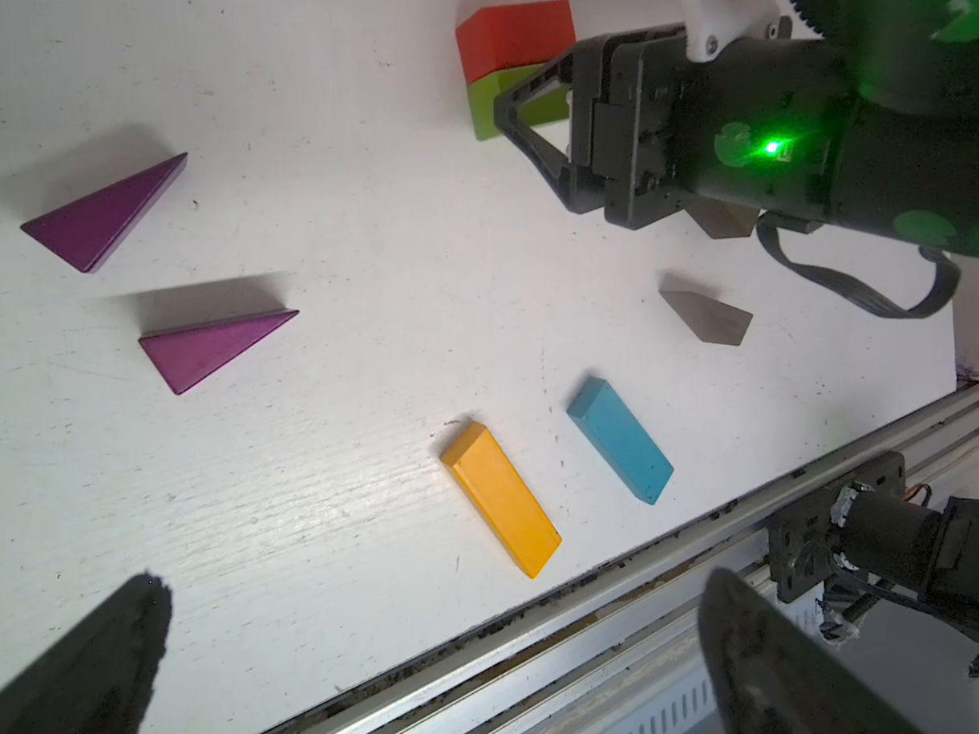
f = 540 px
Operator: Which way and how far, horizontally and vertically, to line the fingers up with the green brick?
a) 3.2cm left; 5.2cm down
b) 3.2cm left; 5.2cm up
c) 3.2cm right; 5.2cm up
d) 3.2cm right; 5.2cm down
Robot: c
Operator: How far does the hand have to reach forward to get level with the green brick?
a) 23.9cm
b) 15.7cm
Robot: a
